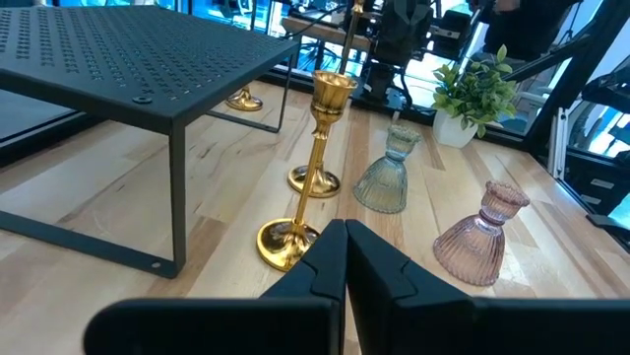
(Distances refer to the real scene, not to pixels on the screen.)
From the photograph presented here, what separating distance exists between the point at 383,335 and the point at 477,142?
738mm

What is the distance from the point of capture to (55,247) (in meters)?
0.250

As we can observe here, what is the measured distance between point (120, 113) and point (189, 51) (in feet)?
0.470

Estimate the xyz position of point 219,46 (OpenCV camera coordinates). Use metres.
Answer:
(-0.104, -0.142, 0.335)

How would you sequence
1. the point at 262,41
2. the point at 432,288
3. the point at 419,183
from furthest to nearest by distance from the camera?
the point at 419,183, the point at 262,41, the point at 432,288

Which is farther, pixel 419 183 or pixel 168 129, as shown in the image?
pixel 419 183

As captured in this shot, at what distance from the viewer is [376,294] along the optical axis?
0.224 feet

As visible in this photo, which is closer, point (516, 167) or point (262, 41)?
point (262, 41)

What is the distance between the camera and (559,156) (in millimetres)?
638

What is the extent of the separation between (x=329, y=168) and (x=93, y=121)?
12.58 inches

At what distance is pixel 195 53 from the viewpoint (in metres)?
0.293

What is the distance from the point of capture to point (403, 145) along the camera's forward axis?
14.45 inches

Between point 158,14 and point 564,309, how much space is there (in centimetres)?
50.4

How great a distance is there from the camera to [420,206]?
425 millimetres

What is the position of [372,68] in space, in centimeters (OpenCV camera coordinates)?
(12.0, -24.3, 68.8)

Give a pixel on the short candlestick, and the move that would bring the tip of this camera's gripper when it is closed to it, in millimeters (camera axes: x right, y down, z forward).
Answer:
(296, 227), offset (-29, 24, 188)

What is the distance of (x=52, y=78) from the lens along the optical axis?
0.597 ft

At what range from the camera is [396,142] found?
36.9cm
